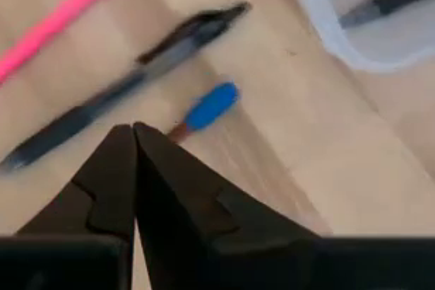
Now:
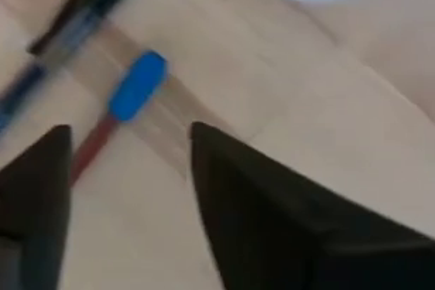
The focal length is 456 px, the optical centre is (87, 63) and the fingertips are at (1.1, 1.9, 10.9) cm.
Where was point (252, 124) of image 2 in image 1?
[295, 158]
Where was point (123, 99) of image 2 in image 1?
[197, 114]
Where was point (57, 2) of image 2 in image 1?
[165, 30]
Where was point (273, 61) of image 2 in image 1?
[321, 112]
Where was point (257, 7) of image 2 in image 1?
[318, 68]
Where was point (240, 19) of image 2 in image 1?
[303, 74]
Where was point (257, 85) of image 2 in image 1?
[305, 128]
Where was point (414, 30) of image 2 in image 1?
out of view
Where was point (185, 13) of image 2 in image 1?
[260, 60]
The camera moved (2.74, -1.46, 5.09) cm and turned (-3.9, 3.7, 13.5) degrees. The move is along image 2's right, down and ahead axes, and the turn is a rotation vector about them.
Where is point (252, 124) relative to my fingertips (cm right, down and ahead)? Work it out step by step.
Match in image 1: (295, 158)
Lens distortion: small
Without the rotation = (295, 158) rotated by (3.9, -3.7, -13.5) degrees = (271, 78)
Shift in y = 78 - 124 = -46 px
Pixels from centre = 78 - 63 = 15 px
Depth = (focal length · move down - pixels from centre · move ahead) / shift = (456 · (-1.46) - 15 · 5.09) / (-46) = (-665.76 - 76.35) / (-46) = -742.11 / (-46) = 16.1 cm
Right of the camera = (x - centre x) · depth / focal length = (252 - 87) · 16.1 / 456 = 5.8 cm
Down from the camera = (y - centre y) · depth / focal length = (124 - 63) · 16.1 / 456 = 2.2 cm
From the fingertips = (right, down, depth) - fingertips = (5.8, 2.2, 16.1) - (1.1, 1.9, 10.9) = (4.7, 0.3, 5.2) cm
Between the fingers? no
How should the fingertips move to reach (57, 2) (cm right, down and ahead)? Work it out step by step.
Match in image 1: (165, 30)
Lens distortion: small
Without the rotation = (165, 30) rotated by (3.9, -3.7, -13.5) degrees = (122, -15)
Shift in x = 122 - 57 = 65 px
Pixels from centre = 122 - 87 = 35 px
Depth = (focal length · move right - pixels from centre · move ahead) / shift = (456 · 2.74 - 35 · 5.09) / 65 = (1249.44 - 178.15) / 65 = 1071.29 / 65 = 16.5 cm
Right of the camera = (x - centre x) · depth / focal length = (57 - 87) · 16.5 / 456 = -1.1 cm
Down from the camera = (y - centre y) · depth / focal length = (2 - 63) · 16.5 / 456 = -2.2 cm
From the fingertips = (right, down, depth) - fingertips = (-1.1, -2.2, 16.5) - (1.1, 1.9, 10.9) = (-2.2, -4.1, 5.6) cm
Between the fingers? no
